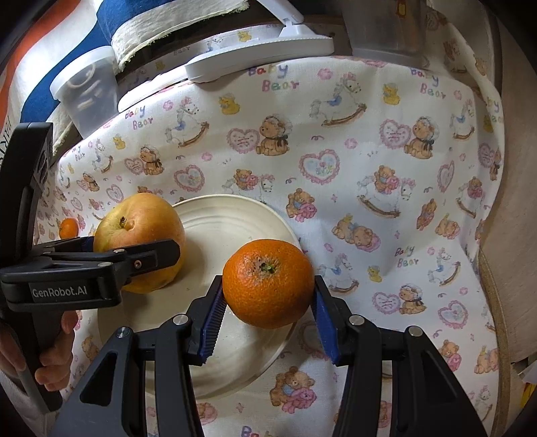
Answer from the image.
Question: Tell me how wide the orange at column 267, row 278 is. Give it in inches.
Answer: 2 inches

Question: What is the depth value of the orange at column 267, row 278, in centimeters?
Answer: 9 centimeters

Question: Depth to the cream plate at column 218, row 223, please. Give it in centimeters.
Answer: 20 centimeters

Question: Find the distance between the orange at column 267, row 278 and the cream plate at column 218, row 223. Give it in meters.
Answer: 0.12 meters

